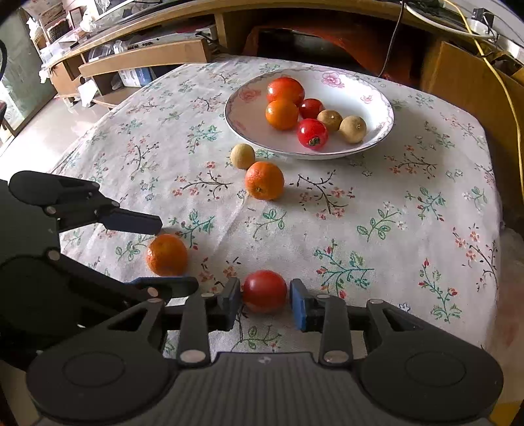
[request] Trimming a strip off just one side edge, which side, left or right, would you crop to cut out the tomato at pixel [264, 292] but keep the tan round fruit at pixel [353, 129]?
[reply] Left.
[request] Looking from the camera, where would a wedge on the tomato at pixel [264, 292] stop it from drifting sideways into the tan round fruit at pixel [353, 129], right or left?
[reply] Right.
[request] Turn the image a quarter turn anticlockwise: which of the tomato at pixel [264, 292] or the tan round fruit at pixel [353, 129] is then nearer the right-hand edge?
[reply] The tomato.
